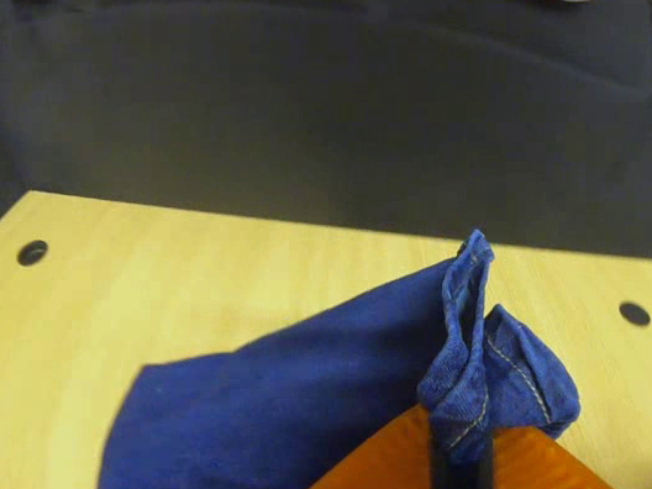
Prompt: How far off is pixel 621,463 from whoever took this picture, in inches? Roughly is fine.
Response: Roughly 10 inches.

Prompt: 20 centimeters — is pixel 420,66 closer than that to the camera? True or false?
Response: False.

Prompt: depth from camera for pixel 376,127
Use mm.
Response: Roughly 414 millimeters.

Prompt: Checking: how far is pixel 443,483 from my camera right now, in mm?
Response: Roughly 83 millimeters.

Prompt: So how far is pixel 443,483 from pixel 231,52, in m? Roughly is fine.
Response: Roughly 0.43 meters.

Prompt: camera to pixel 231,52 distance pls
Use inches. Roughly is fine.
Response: Roughly 14 inches.

